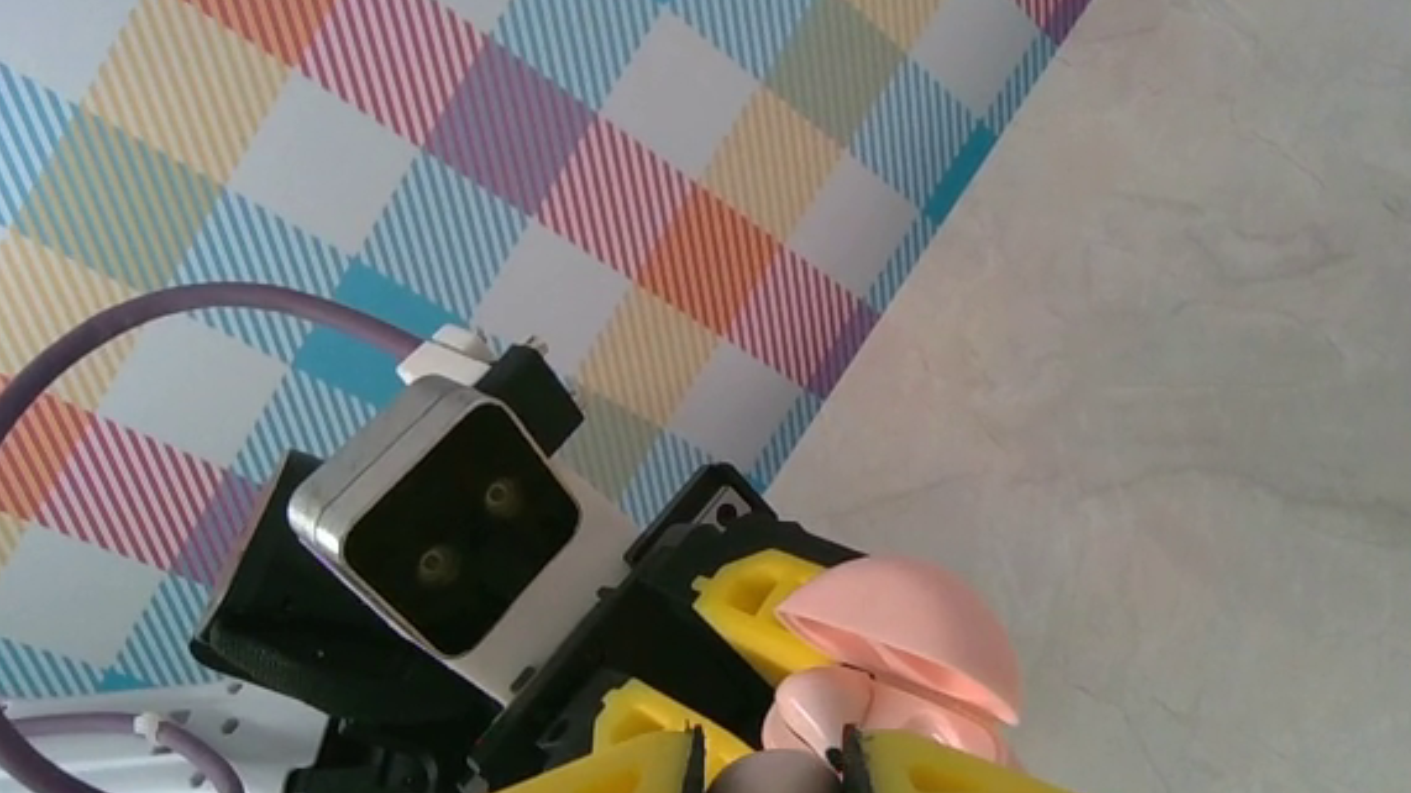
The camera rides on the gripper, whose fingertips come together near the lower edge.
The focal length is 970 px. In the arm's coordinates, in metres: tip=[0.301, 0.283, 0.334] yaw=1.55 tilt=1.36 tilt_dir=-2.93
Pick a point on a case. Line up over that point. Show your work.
Case: at (888, 670)
Where the gripper would land: (774, 782)
Gap right in the picture ≈ -0.025 m (as if seen from straight overhead; perspective puts the point's pixel right of the landing spot)
Gap up in the picture ≈ 0.043 m
Picture right, in the arm's axes = (cos(yaw), sin(yaw)) = (cos(1.55), sin(1.55)) = (0.021, 1.000)
Picture up, in the arm's axes = (-sin(yaw), cos(yaw)) = (-1.000, 0.021)
Move = gap right · picture right + gap up · picture up = -0.025 · (0.021, 1.000) + 0.043 · (-1.000, 0.021) = (-0.044, -0.024) m
Target = tip + move = (0.301, 0.283) + (-0.044, -0.024) = (0.257, 0.259) m
Distance to move = √((-0.044)² + (-0.024)²) = 0.050 m
Lined up to begin with (within 0.02 m)? 0.050 ≥ 0.02, so no
